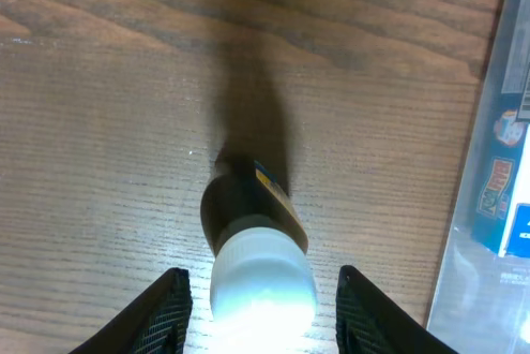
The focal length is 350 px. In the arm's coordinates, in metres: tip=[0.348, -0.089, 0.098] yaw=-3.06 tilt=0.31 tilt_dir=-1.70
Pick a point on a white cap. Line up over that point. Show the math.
White cap: pixel (262, 278)
Spot straight below the gripper: (251, 284)
Offset right in the image ≈ 0.003 m
Offset up in the image ≈ 0.004 m
Image right, in the arm's axes = (cos(yaw), sin(yaw)) = (cos(-3.06), sin(-3.06)) = (-0.997, -0.082)
Image up, in the arm's axes = (-sin(yaw), cos(yaw)) = (0.082, -0.997)
Move = offset right × image right + offset up × image up = 0.003 × (-0.997, -0.082) + 0.004 × (0.082, -0.997) = (-0.003, -0.004) m
Target = tip + move = (0.348, -0.089) + (-0.003, -0.004) = (0.345, -0.093) m
Distance to move = √((-0.003)² + (-0.004)²) = 0.005 m
Lined up to begin with (within 0.02 m)? 0.005 < 0.02, so yes
